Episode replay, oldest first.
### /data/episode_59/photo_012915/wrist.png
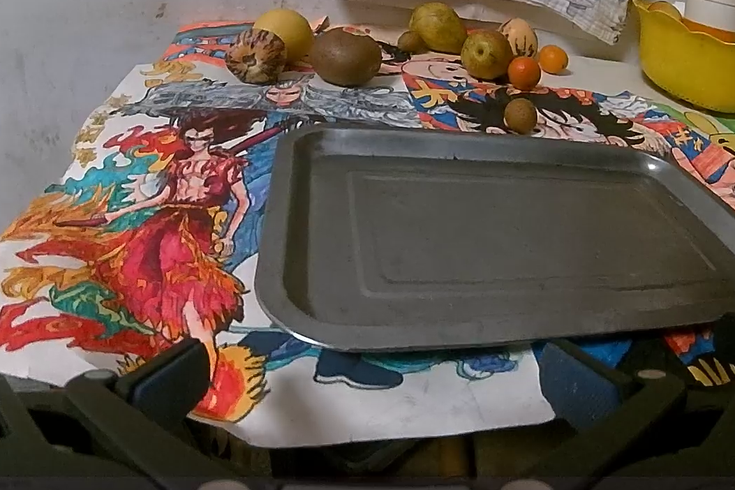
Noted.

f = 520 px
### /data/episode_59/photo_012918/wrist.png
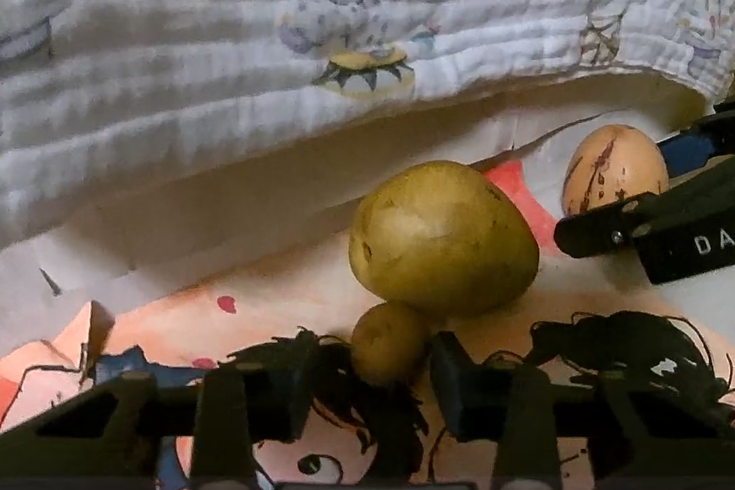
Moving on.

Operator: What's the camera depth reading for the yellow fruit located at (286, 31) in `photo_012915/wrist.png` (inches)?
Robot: 17.7
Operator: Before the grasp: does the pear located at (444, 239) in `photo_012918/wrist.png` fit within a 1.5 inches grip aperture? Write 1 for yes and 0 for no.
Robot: 0
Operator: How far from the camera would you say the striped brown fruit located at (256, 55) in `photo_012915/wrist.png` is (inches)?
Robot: 16.5
